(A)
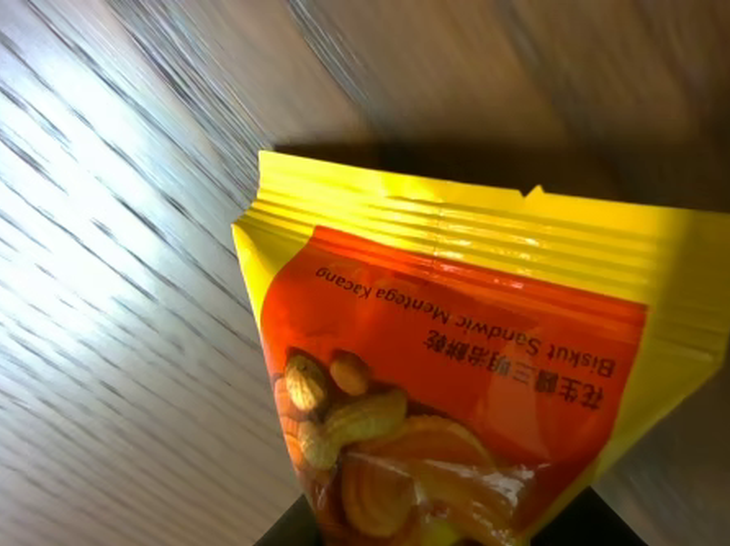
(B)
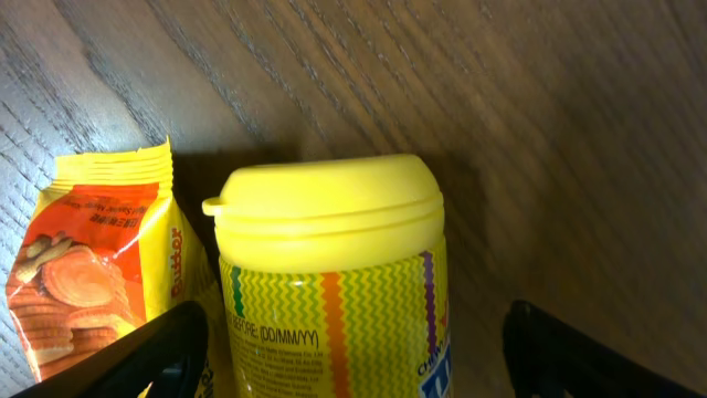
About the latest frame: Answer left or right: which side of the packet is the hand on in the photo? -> right
